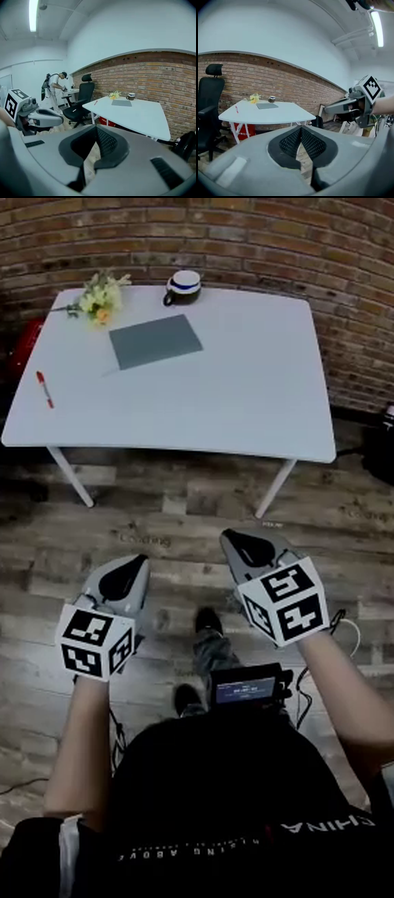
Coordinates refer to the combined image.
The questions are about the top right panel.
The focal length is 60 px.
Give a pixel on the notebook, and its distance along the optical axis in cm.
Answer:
(267, 106), 62.1 cm

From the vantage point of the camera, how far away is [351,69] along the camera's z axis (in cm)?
197.9

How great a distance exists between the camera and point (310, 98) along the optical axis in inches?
54.18

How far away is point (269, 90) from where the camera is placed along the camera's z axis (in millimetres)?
970

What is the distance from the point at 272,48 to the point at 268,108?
919 millimetres

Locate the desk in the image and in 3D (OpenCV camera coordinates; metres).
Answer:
(268, 113), at (-0.234, 0.133, 0.475)

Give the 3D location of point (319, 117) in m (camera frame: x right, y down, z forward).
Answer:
(0.638, 0.547, 1.463)

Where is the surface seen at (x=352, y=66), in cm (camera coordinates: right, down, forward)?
(283.4, -163.6, 194.7)

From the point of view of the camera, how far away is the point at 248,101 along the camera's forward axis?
23.76 inches

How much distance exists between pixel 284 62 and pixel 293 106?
0.77 m

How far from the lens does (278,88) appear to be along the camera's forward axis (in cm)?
102.8

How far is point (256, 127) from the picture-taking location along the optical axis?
0.97 m

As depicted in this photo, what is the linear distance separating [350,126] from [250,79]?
308.8cm

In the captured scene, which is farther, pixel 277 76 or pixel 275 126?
pixel 275 126

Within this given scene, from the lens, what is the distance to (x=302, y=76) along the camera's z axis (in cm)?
118.2

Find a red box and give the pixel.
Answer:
(244,129)

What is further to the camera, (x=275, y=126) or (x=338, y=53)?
(x=338, y=53)

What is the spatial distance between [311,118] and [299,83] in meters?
0.84

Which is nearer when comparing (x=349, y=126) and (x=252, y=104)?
(x=252, y=104)

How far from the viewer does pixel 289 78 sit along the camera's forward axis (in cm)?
107.8
